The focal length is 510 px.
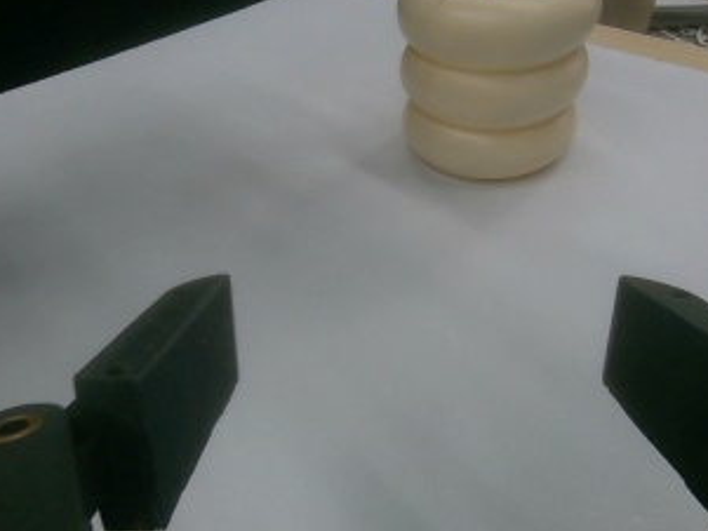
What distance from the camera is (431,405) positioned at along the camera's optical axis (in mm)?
196

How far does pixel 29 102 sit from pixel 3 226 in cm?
17.1

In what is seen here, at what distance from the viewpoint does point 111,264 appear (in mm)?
274

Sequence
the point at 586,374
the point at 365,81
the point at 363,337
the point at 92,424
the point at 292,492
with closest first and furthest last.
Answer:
1. the point at 92,424
2. the point at 292,492
3. the point at 586,374
4. the point at 363,337
5. the point at 365,81

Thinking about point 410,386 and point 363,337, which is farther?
point 363,337

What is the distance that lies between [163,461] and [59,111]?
0.421 meters

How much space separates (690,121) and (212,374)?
1.156 feet

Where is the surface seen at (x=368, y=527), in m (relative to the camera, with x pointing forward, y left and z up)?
(0.167, -0.005, -0.086)

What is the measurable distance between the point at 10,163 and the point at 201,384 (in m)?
0.358

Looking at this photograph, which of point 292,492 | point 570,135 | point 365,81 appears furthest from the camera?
point 365,81

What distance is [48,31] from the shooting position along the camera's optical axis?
493 millimetres

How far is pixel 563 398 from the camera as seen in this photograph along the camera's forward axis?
19.2 cm

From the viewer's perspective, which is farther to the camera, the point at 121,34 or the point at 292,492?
the point at 121,34

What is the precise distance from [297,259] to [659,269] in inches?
6.87

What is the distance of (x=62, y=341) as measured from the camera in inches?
9.40

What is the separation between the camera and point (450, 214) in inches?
10.88

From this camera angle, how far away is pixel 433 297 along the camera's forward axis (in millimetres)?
236

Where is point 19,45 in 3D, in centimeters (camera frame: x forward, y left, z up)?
(48.6, 31.0, 20.5)

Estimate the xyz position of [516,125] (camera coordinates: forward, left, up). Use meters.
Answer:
(0.264, -0.085, 0.073)

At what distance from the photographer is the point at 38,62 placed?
49.5 centimetres

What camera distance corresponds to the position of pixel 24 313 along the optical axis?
0.833 ft

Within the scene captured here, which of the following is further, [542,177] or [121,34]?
[121,34]

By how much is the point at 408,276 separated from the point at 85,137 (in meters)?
0.271
